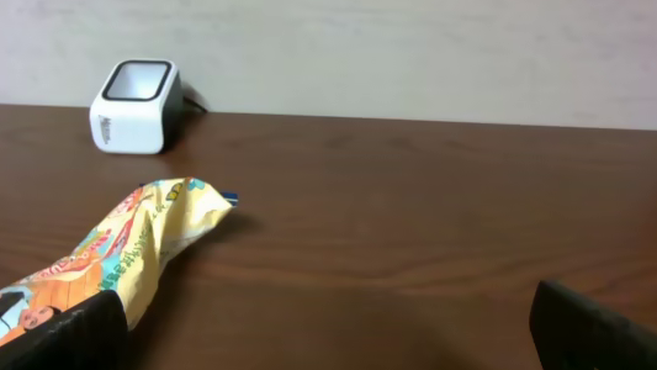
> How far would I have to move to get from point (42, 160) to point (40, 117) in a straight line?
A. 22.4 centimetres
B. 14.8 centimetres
B
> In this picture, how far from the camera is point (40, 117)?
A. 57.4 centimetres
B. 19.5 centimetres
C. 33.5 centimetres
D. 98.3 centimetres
A
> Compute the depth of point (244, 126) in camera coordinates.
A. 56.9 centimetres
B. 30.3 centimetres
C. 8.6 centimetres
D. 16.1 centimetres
A
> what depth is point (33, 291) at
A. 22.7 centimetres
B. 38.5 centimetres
A
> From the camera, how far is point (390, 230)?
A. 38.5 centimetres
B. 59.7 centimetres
A
